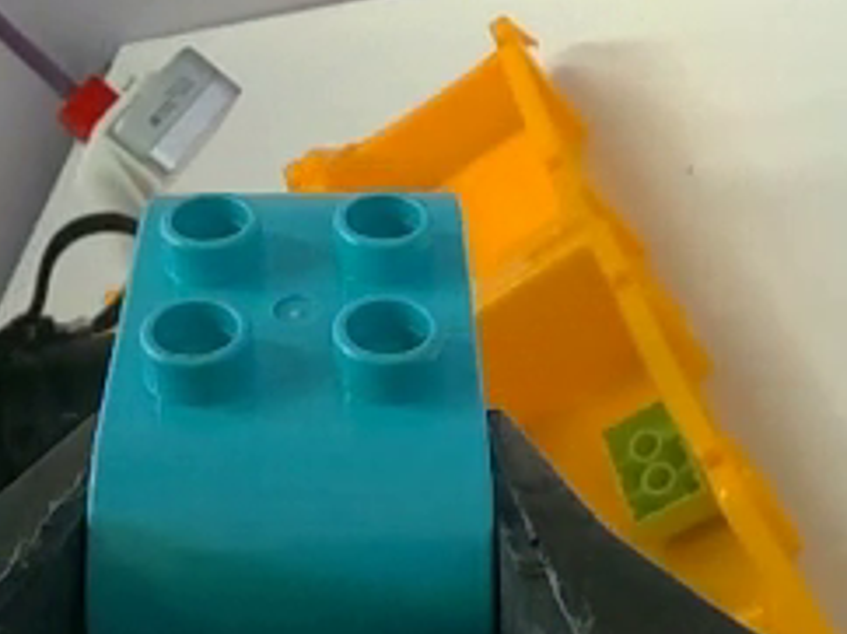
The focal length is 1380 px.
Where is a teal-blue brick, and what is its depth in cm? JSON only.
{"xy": [285, 488], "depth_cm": 11.6}
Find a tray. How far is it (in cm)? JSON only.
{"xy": [593, 278], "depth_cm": 54.5}
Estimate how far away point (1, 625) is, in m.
0.090
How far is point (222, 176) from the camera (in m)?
0.843
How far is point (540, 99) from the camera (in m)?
0.597
